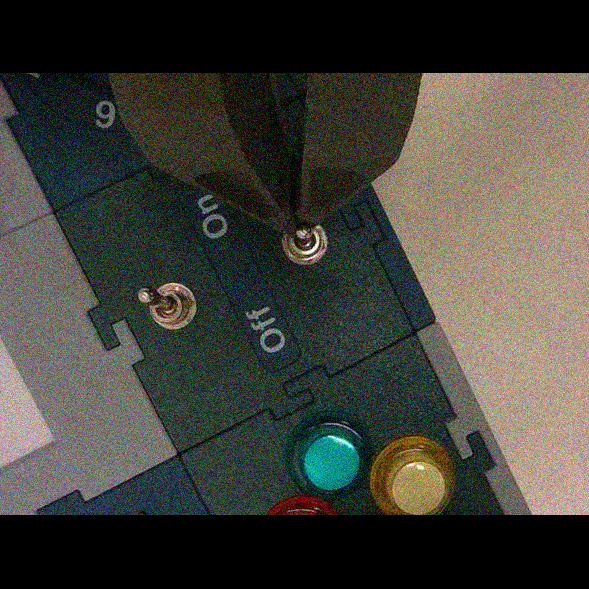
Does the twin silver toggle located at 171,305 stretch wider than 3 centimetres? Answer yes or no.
no
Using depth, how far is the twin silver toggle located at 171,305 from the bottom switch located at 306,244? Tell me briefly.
About 5.3 centimetres.
